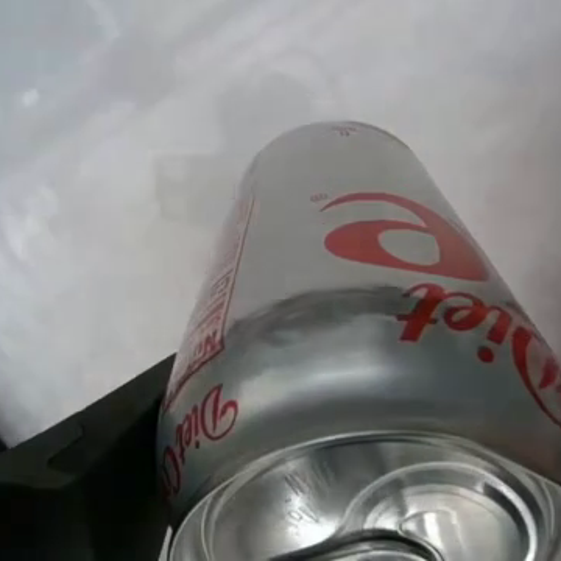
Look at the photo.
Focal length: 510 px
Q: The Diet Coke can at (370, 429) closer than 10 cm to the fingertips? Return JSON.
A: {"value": true}
